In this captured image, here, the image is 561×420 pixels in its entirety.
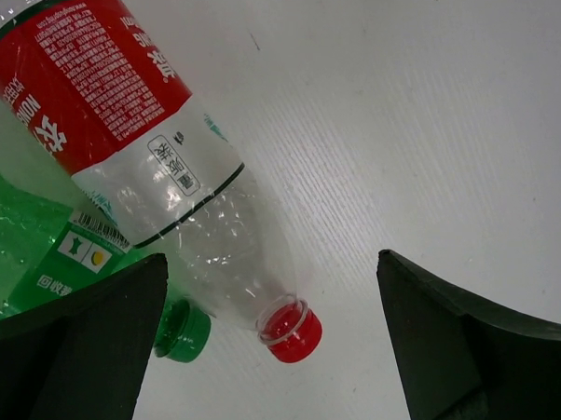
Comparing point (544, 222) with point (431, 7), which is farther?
point (544, 222)

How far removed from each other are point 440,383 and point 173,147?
12.2 cm

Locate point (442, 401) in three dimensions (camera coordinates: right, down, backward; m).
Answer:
(0.039, 0.046, -0.087)

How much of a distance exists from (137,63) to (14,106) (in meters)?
0.048

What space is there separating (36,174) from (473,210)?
0.266 m

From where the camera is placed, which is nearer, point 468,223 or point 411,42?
point 411,42

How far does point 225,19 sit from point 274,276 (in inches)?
5.82

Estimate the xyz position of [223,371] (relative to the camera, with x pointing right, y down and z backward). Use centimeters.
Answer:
(-3.6, 10.2, -23.1)

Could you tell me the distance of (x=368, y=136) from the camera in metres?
0.224

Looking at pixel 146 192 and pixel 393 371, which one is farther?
pixel 393 371

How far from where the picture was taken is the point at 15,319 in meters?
0.085

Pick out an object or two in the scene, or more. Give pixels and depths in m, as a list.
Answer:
- red label (125, 107): 0.139 m
- red cap (293, 329): 0.200 m

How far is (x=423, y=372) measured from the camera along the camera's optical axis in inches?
3.90

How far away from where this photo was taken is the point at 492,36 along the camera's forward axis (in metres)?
0.231

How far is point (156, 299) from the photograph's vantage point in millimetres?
136

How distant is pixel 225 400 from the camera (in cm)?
23.5

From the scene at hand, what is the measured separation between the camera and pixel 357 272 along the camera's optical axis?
0.239 m

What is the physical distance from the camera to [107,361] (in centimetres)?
10.0
